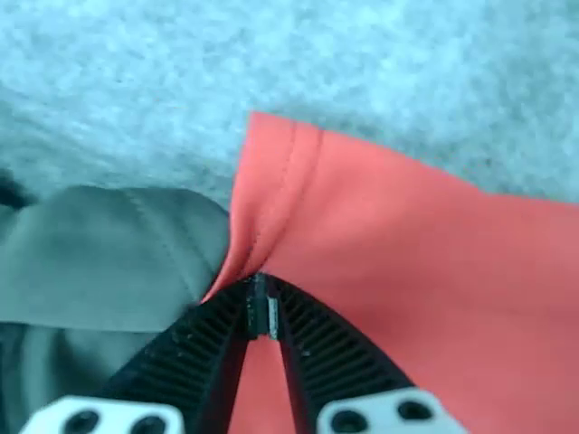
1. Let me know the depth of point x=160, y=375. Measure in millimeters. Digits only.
86
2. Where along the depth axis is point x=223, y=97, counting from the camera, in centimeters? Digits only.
11.0
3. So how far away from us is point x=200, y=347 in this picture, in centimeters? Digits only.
9.3
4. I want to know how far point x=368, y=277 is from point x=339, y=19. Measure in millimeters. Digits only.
71
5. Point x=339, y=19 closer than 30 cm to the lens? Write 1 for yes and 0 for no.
1
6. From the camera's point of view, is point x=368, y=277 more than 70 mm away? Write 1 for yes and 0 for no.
1
